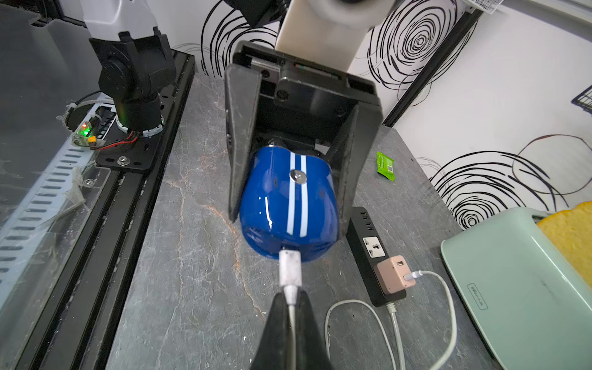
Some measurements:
Query: Work out how far the gripper fingertips are from the mint toaster at pixel <512, 288>. Round it.
Result: Around 0.43 m
